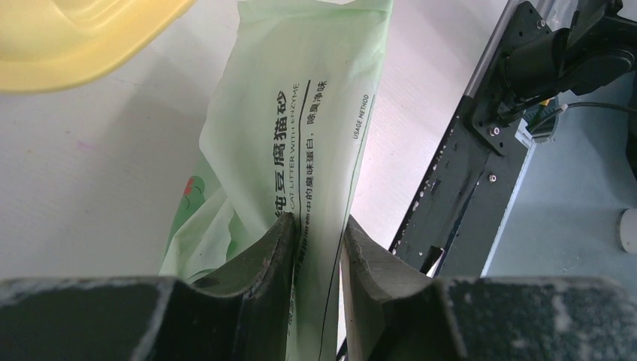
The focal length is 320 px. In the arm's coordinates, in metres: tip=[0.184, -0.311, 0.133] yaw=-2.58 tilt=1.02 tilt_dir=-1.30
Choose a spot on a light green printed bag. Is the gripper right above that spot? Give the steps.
Light green printed bag: at (284, 133)
Where the gripper would land: (253, 213)
Offset right in the picture: about -0.017 m (measured parallel to the ground, though from here the point appears right of the landing spot)
Offset up in the picture: about 0.039 m
Picture right, in the arm's axes = (cos(yaw), sin(yaw)) = (cos(-2.58), sin(-2.58)) = (-0.846, -0.533)
Picture up, in the arm's axes = (-sin(yaw), cos(yaw)) = (0.533, -0.846)
Move = offset right * picture right + offset up * picture up = -0.017 * (-0.846, -0.533) + 0.039 * (0.533, -0.846) = (0.035, -0.024) m
New position = tip + move = (0.184, -0.311) + (0.035, -0.024) = (0.219, -0.335) m
Length of the move = sqrt(0.035^2 + (-0.024)^2) = 0.042 m
Lined up (within 0.02 m)? 0.042 >= 0.02, so no
